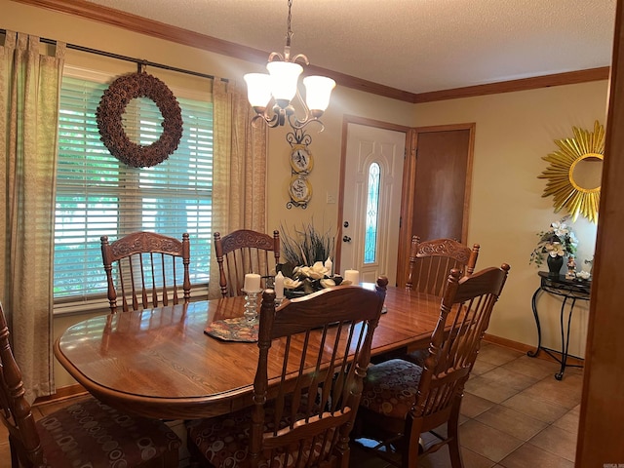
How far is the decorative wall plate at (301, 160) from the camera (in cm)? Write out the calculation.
Opposite edges: (301, 144), (301, 173)
Real size ≈ 25.7 cm
Apparent size = 173 - 144 = 29 px
Focal length ≈ 450 px
Distance from the camera = focal length × real size / apparent size = 450 × 25.7 / 29 = 398.8 cm
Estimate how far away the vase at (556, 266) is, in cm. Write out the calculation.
Opposite edges: (556, 255), (556, 275)
Real size ≈ 16.9 cm
Apparent size = 275 - 255 = 20 px
Distance from the camera = focal length × real size / apparent size = 450 × 16.9 / 20 = 380.2 cm
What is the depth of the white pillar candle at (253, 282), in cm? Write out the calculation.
Opposite edges: (252, 273), (252, 293)
Real size ≈ 8.5 cm
Apparent size = 293 - 273 = 20 px
Distance from the camera = focal length × real size / apparent size = 450 × 8.5 / 20 = 191.2 cm
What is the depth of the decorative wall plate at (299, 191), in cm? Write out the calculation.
Opposite edges: (300, 175), (300, 205)
Real size ≈ 26.5 cm
Apparent size = 205 - 175 = 30 px
Distance from the camera = focal length × real size / apparent size = 450 × 26.5 / 30 = 397.5 cm
